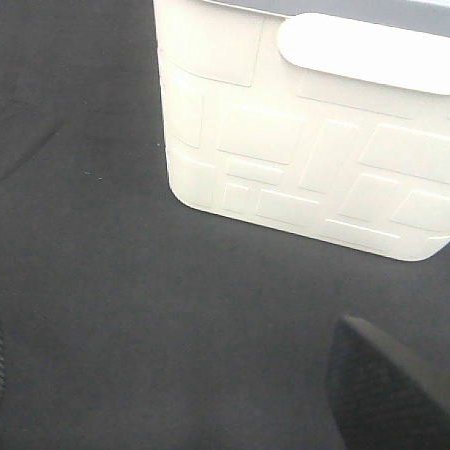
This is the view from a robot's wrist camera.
The white bin seen at <317, 140> lies ahead of the gripper tips, along the gripper axis, by 18 cm.
The side-to-side move that centers the gripper on the white bin seen at <317, 140> is 9 cm right.
